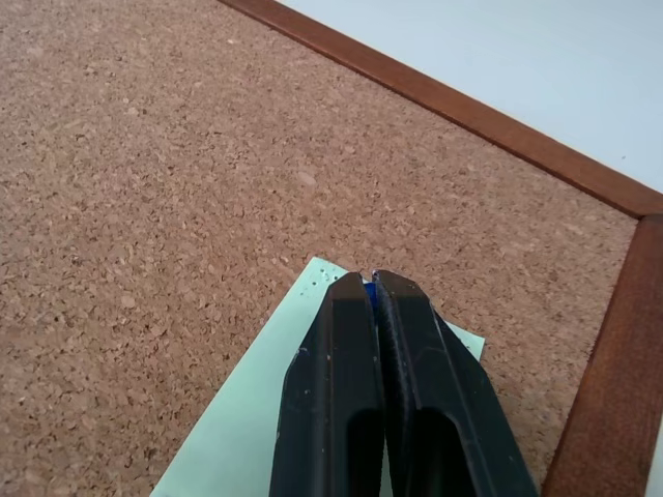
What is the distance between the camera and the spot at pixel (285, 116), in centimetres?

14.6

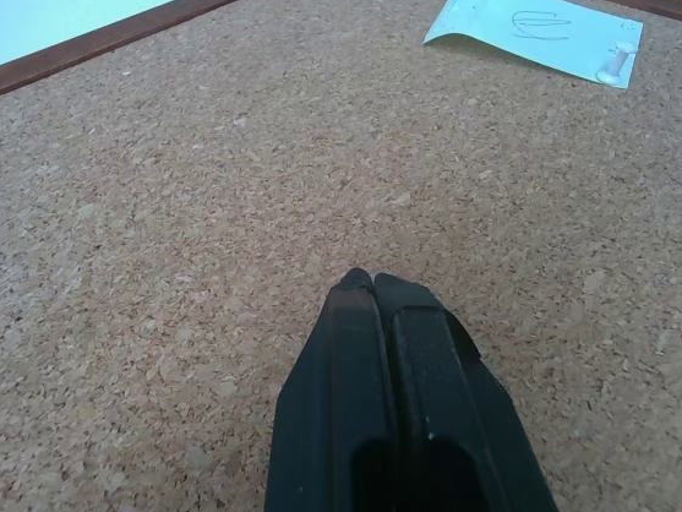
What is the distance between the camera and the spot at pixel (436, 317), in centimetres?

8.1

